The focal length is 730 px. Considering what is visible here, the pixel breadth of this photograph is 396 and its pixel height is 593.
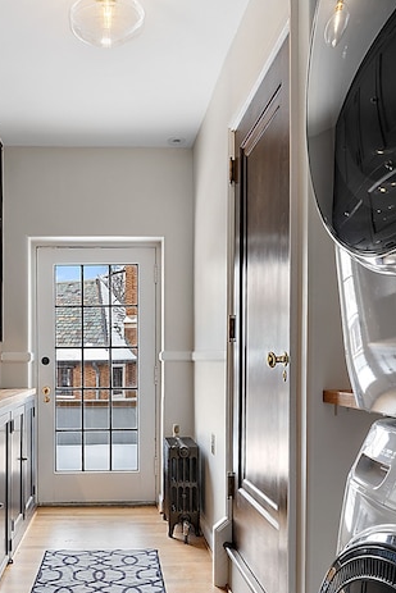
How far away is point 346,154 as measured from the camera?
0.90 metres

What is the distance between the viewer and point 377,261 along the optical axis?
2.65ft

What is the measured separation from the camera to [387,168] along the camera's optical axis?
0.79 m

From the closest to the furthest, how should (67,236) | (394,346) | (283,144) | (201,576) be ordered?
(394,346) → (283,144) → (201,576) → (67,236)

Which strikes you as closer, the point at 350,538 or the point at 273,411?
the point at 350,538

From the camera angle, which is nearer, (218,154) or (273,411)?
(273,411)

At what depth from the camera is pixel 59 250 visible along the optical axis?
5.00 meters

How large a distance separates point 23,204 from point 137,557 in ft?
7.92

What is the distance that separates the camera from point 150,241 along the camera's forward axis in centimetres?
499

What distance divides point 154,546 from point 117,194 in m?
2.28

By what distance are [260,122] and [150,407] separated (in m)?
2.66

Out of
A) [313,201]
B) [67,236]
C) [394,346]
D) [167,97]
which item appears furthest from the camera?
[67,236]

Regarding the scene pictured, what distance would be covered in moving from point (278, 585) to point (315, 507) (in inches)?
18.1

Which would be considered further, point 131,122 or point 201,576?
point 131,122

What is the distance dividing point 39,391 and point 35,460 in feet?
1.54

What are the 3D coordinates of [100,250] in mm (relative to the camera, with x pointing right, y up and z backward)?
(-676, 311, -5031)

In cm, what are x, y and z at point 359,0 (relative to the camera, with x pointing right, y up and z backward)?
(17, 32, -86)

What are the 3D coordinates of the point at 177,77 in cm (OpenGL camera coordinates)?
(-11, 107, -372)

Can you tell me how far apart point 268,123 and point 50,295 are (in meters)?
2.67

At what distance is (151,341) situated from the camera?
5033mm

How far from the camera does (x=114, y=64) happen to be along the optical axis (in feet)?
11.6

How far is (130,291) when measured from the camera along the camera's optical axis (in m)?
5.04

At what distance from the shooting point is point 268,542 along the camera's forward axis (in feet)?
8.06
